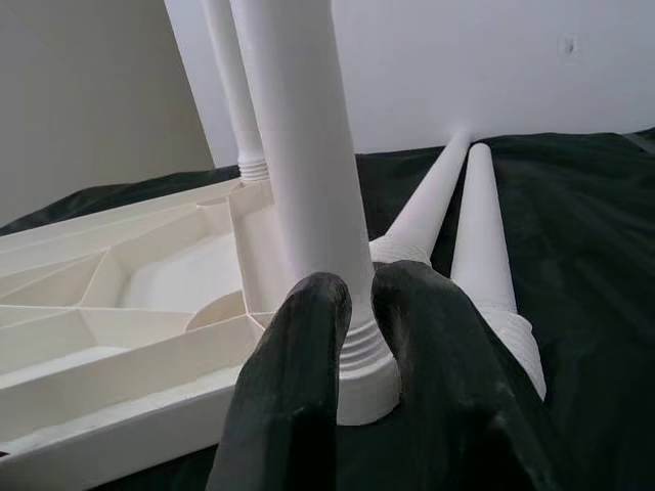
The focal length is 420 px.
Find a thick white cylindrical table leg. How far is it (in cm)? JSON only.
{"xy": [288, 41], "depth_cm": 12.9}
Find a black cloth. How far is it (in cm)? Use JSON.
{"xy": [576, 193], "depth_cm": 38.6}
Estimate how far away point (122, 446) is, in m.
0.17
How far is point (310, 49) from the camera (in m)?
0.13
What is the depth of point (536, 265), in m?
0.29
